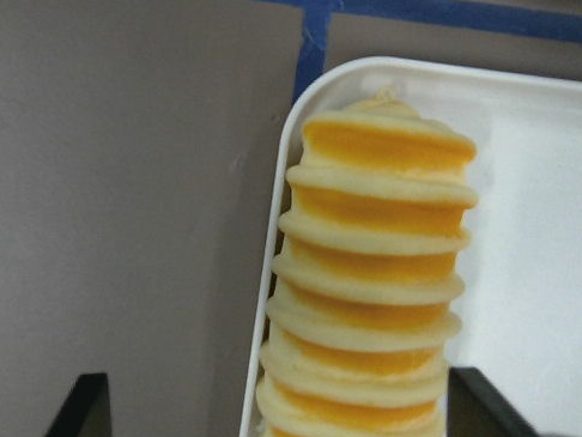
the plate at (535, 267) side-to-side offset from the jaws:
right: 0.11m
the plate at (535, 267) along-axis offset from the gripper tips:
0.06m
